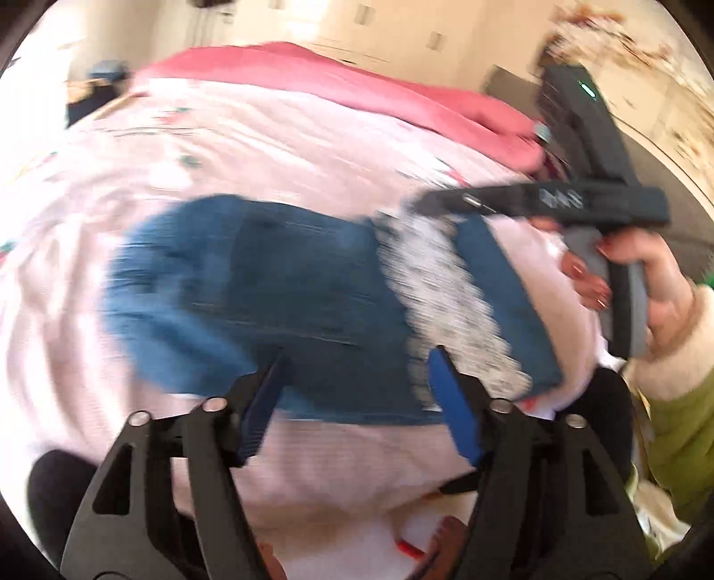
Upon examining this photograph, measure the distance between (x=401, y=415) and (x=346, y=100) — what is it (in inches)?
30.49

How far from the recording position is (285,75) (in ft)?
1.934

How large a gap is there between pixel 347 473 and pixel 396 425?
4.8 centimetres

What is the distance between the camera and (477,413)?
2.75 inches

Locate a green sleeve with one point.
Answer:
(682, 423)

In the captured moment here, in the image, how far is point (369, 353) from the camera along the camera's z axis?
170mm

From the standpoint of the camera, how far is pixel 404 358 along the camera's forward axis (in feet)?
0.588

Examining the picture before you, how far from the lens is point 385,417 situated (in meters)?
0.159

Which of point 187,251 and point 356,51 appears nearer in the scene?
point 187,251

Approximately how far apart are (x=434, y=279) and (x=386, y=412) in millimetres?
128

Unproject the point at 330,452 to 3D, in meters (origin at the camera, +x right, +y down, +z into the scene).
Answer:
(-0.016, 0.107, 0.152)

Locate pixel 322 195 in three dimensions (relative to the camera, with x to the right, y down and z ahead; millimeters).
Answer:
(-41, -109, 321)

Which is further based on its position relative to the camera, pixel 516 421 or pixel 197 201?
pixel 197 201

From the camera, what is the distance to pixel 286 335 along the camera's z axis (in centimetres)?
14.5

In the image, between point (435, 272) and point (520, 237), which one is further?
point (520, 237)

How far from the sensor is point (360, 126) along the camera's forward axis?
1.813 ft

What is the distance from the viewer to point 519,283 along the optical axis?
0.939ft

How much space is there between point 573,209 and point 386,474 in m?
0.208
